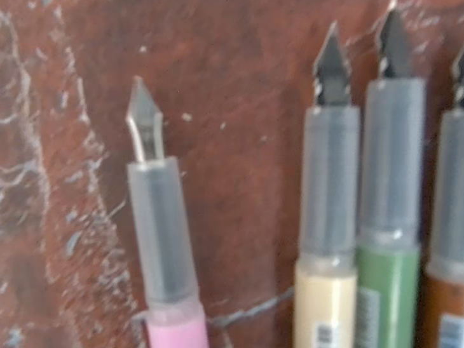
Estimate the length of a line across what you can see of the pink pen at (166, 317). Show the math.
Real size: about 1.2 cm
Edge pixels: (145, 321), (204, 311)
Apparent size = sqrt((204 - 145)^2 + (321 - 311)^2) = 60 px
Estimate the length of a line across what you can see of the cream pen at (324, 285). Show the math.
Real size: about 1.1 cm
Edge pixels: (295, 285), (355, 287)
Apparent size = sqrt((355 - 295)^2 + (287 - 285)^2) = 60 px
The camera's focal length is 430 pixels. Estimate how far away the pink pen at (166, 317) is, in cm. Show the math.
Depth = focal length * real size / apparent size = 430 * 1.2 / 60 = 8.6 cm
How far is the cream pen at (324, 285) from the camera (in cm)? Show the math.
Depth = focal length * real size / apparent size = 430 * 1.1 / 60 = 7.9 cm
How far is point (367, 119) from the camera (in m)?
0.084
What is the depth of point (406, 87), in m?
0.081
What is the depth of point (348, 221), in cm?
8.3
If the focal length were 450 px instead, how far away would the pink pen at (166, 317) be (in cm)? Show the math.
Depth = focal length * real size / apparent size = 450 * 1.2 / 60 = 9.0 cm
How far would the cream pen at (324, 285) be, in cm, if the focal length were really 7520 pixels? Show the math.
Depth = focal length * real size / apparent size = 7520 * 1.1 / 60 = 137.9 cm
